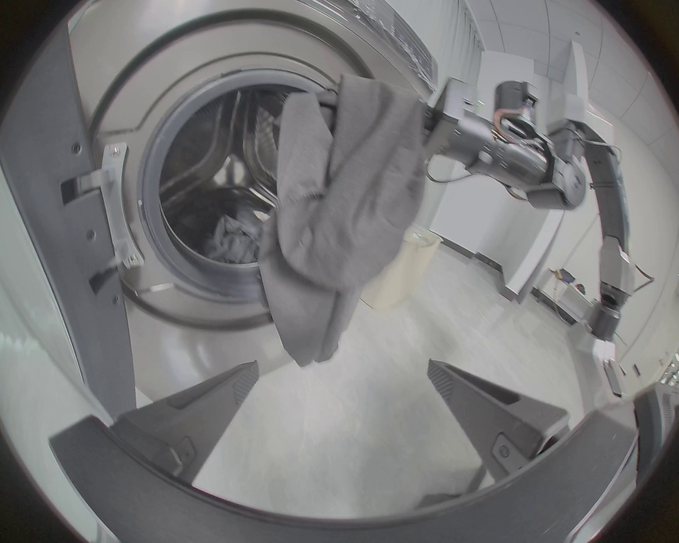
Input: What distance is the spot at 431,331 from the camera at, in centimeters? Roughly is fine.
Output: 76 cm
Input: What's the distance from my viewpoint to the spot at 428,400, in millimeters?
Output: 475 mm
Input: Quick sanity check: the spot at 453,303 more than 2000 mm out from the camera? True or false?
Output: false
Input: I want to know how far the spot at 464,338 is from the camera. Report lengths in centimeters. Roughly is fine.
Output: 76 cm
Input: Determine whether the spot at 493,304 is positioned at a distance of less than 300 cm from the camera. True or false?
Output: true
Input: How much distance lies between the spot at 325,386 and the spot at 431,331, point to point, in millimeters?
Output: 548 mm
